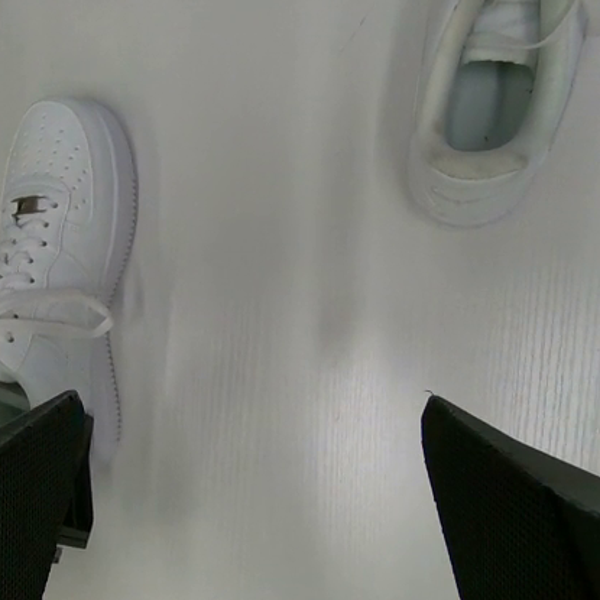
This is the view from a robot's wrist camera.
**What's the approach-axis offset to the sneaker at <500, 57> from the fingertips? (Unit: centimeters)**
20.8

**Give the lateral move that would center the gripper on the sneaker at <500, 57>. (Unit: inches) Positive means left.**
-4.8

